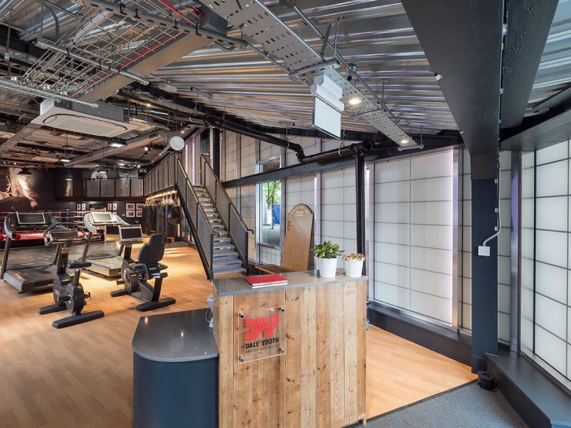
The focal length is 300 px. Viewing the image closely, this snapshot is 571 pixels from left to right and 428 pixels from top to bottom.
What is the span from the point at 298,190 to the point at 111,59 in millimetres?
4997

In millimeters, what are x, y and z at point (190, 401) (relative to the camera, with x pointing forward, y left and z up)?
(2045, 653, -1291)

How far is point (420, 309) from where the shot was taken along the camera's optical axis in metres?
4.52

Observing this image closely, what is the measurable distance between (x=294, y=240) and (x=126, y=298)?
382cm

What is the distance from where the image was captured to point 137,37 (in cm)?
244

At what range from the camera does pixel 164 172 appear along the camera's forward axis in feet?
32.7

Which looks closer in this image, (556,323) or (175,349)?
(175,349)

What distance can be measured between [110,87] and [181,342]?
2.69m

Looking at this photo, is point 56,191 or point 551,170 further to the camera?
point 56,191

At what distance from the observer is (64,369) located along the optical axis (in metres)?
3.43

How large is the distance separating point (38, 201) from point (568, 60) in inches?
782

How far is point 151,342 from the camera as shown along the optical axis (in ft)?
7.28

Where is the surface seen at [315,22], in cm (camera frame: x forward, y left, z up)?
(191, -19, 124)

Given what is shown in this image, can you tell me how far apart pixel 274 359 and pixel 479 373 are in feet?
8.16

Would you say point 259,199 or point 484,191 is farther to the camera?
point 259,199

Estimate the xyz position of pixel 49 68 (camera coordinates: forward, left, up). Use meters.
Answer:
(3.18, 2.51, 1.55)

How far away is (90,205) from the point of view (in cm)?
1728

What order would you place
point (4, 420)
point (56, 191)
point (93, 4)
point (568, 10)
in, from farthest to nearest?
point (56, 191)
point (4, 420)
point (93, 4)
point (568, 10)

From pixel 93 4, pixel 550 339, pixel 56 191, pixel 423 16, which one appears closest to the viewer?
pixel 423 16

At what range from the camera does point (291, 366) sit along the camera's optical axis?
2.33m

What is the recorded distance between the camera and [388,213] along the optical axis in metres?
5.03

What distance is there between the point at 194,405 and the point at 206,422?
0.54 ft

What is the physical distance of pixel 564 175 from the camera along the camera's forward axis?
2.94 meters
